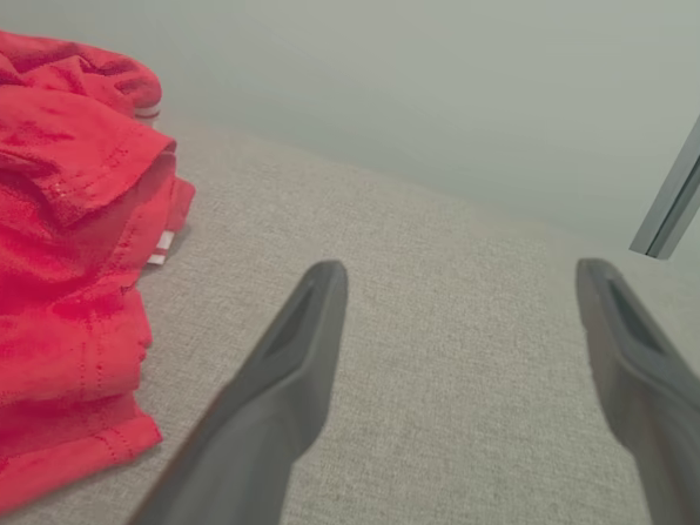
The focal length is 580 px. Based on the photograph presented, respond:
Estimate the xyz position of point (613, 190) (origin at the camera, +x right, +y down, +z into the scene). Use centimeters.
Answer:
(35.3, -9.3, 73.8)

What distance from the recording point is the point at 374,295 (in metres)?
0.326

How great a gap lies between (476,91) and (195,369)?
54.8 cm

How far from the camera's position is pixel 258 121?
77.0cm

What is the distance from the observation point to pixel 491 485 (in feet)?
0.787

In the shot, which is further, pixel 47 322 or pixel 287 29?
pixel 287 29

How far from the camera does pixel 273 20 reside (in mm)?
698

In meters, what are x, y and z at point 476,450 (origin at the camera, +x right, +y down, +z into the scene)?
(0.054, 0.080, 0.253)

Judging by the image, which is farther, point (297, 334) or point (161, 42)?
point (161, 42)

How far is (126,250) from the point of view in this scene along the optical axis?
29.5 centimetres

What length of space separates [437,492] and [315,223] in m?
0.194

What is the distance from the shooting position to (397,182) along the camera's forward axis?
476 mm

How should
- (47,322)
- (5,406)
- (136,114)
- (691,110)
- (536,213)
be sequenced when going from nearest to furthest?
(5,406) < (47,322) < (136,114) < (691,110) < (536,213)

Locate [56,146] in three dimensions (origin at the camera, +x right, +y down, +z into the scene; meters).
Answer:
(-0.125, -0.051, 0.276)

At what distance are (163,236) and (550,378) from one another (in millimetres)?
206

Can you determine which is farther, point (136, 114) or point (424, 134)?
point (424, 134)

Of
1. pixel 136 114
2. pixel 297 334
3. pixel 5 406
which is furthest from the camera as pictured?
pixel 136 114

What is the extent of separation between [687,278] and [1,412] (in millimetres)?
453

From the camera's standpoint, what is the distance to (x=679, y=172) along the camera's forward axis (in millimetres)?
716

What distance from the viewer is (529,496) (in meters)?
0.239

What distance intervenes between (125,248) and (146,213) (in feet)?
0.060

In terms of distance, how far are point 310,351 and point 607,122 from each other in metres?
0.714

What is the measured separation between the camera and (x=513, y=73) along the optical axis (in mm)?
678
